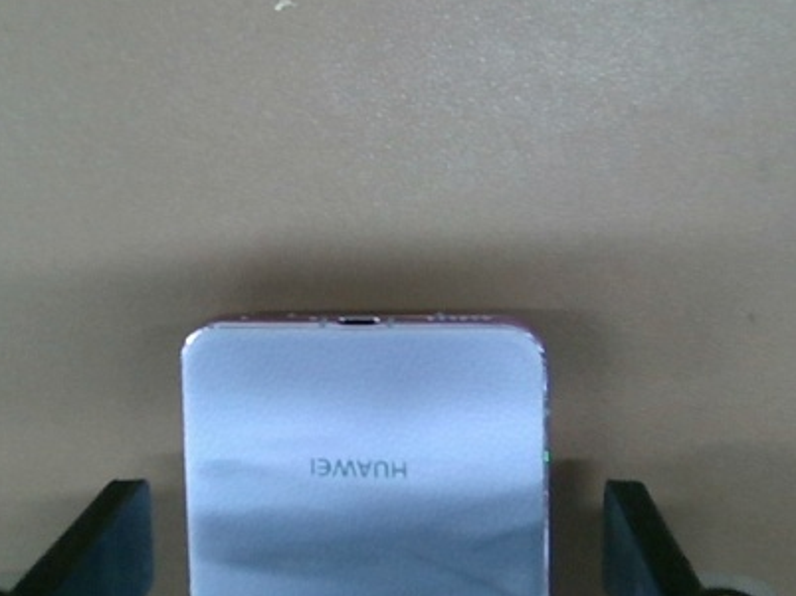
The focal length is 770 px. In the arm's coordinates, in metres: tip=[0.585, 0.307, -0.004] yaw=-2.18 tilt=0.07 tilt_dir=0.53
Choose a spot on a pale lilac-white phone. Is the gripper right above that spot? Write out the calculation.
Pale lilac-white phone: at (365, 499)
Where the gripper would land: (377, 498)
Gap right in the picture: about -0.001 m
Gap up in the picture: about 0.004 m
Picture right, in the arm's axes = (cos(yaw), sin(yaw)) = (cos(-2.18), sin(-2.18)) = (-0.572, -0.820)
Picture up, in the arm's axes = (-sin(yaw), cos(yaw)) = (0.820, -0.572)
Move = gap right * picture right + gap up * picture up = -0.001 * (-0.572, -0.820) + 0.004 * (0.820, -0.572) = (0.004, -0.001) m
Goal = tip + move = (0.585, 0.307) + (0.004, -0.001) = (0.589, 0.306) m
Distance to move = sqrt(0.004^2 + (-0.001)^2) = 0.004 m
Lined up (within 0.02 m)? 0.004 < 0.02, so yes
